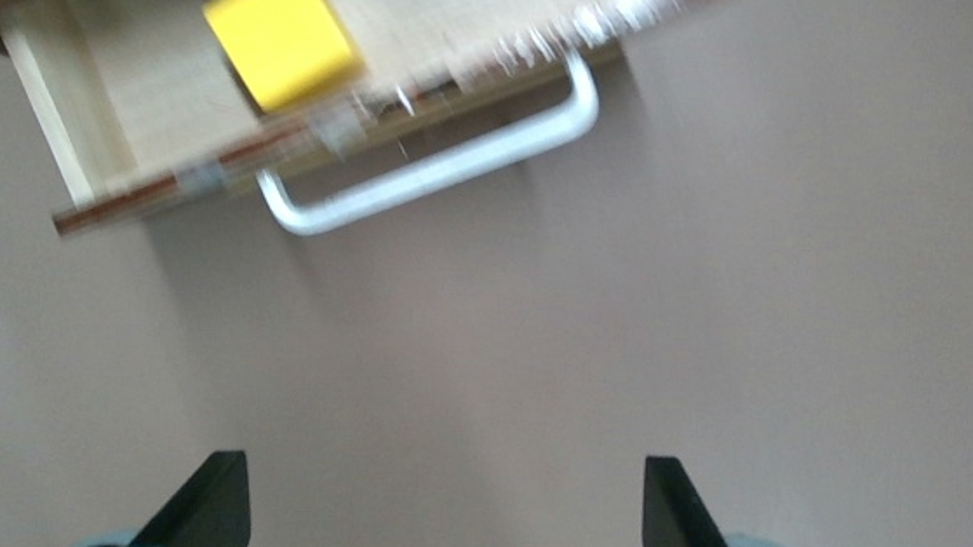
The sideways and vertical offset from the gripper's axis to the small bright yellow cube at (289,49) is 0.082 m left and 0.123 m up.
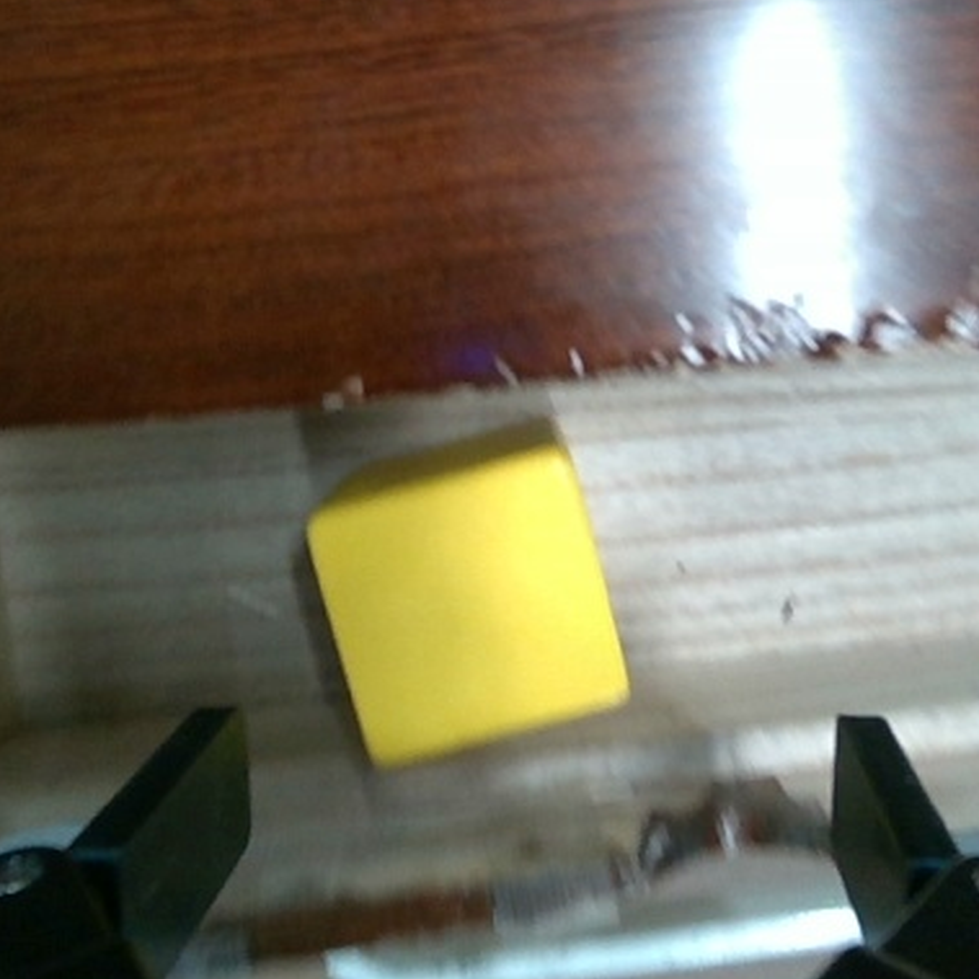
The sideways and vertical offset from the gripper's axis to the yellow block at (450,554) is 0.019 m left and 0.025 m up.
